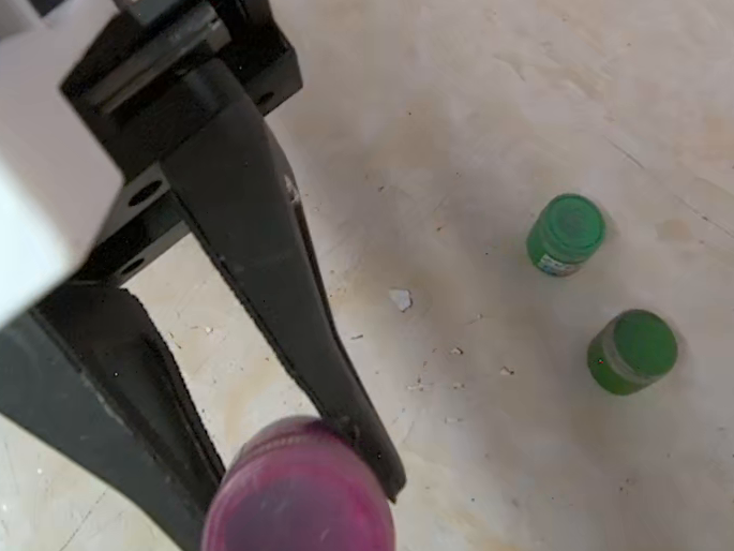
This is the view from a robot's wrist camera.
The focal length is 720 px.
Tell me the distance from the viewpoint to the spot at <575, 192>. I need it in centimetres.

44.9 cm

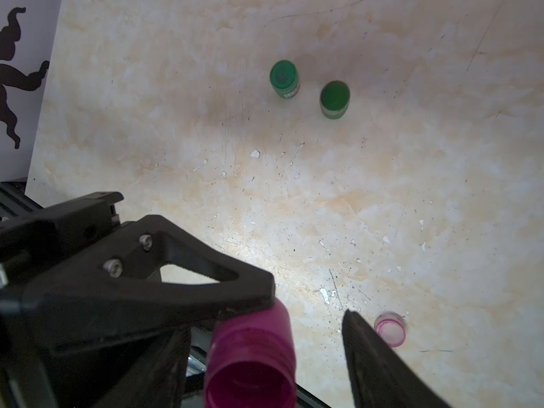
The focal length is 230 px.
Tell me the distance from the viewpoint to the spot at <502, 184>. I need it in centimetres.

25.4 cm

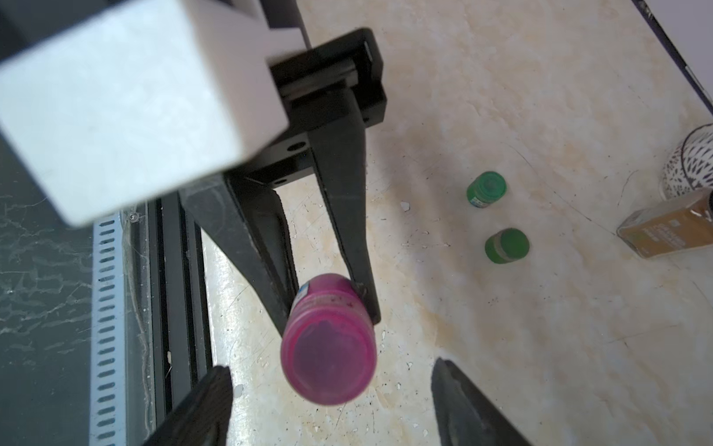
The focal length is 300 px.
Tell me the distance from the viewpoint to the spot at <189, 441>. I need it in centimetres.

6.9 cm

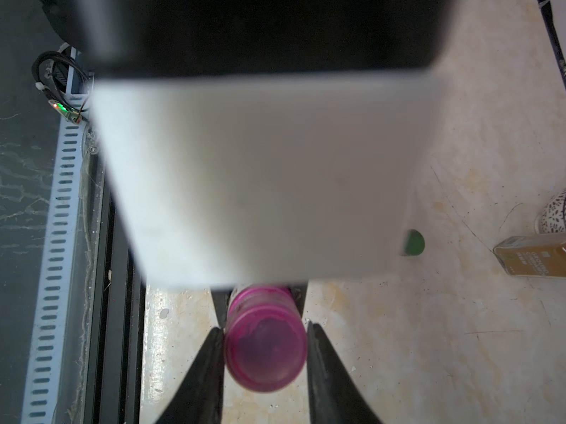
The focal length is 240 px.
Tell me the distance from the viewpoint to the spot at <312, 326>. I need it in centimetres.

9.5 cm

